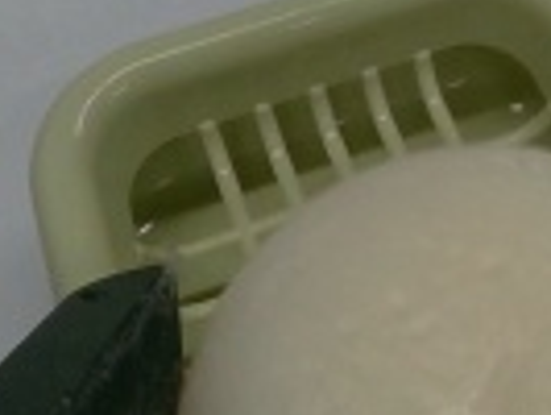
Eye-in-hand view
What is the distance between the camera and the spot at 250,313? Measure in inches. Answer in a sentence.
Its depth is about 3.3 in.
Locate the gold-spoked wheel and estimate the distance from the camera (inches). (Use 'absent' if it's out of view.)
absent
